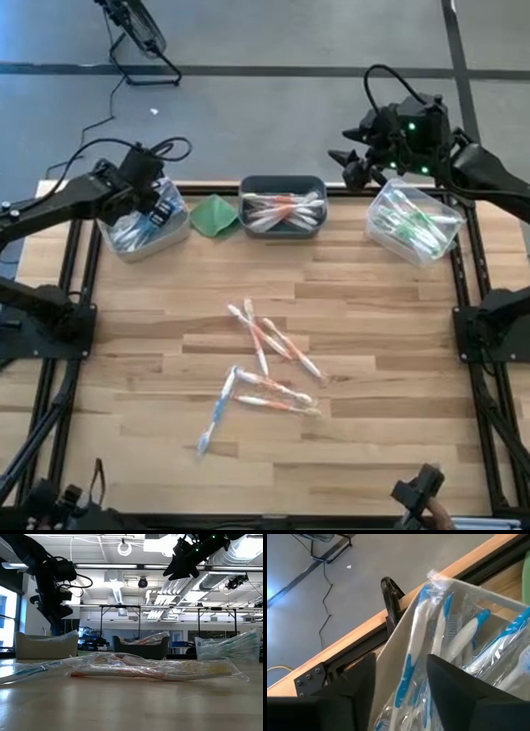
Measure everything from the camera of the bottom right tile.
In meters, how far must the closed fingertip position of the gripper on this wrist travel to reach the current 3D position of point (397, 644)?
0.05

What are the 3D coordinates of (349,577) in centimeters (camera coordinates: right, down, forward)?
(-39.9, -44.1, 141.4)

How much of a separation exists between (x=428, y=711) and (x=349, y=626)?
122.9cm

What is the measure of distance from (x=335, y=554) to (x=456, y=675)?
5.524 feet

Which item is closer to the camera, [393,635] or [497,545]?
[393,635]

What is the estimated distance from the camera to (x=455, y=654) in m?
0.14

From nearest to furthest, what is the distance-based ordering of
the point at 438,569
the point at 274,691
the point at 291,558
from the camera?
1. the point at 274,691
2. the point at 438,569
3. the point at 291,558

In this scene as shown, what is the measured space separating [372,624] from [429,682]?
15.3 centimetres

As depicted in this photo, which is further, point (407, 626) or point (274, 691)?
point (274, 691)

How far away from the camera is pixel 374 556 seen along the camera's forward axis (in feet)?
4.51

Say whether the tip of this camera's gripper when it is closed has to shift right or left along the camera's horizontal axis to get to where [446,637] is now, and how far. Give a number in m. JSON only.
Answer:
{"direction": "right", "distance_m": 0.036}

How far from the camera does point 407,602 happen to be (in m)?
0.23

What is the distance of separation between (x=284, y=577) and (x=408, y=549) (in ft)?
4.34

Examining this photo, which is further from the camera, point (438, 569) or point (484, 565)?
point (438, 569)

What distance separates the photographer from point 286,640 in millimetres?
1523

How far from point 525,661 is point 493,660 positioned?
19mm

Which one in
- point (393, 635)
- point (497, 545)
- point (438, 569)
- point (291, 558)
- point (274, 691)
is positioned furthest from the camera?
point (291, 558)

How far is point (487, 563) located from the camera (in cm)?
20.8

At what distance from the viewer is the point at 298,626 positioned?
4.931 feet

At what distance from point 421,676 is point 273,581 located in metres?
2.19

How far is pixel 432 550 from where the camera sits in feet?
3.97

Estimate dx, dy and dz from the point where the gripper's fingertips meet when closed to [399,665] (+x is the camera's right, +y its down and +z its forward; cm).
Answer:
(-0.2, 1.1, 5.6)

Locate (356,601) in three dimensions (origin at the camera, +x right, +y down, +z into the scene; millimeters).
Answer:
(-326, -236, 1338)

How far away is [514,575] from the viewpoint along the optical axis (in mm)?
201

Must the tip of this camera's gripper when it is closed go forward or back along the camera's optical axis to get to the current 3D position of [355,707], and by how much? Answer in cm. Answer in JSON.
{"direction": "back", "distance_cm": 5.5}

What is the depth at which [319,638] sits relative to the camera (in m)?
1.39

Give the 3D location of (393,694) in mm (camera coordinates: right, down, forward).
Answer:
(-5, 62, 176)
